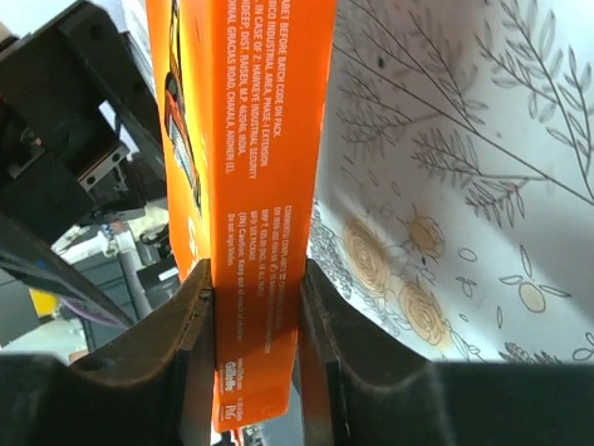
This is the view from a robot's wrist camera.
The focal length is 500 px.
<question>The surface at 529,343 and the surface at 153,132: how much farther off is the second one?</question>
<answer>8.4 cm</answer>
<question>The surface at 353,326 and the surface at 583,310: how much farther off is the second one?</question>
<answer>4.0 cm</answer>
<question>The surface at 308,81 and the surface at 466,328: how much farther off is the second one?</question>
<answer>8.8 cm</answer>
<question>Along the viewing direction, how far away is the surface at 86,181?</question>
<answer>27.4 cm</answer>
